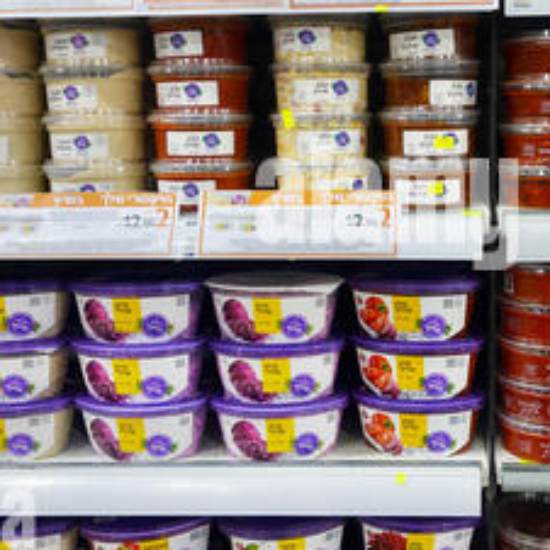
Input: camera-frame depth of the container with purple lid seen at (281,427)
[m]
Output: 0.769 meters
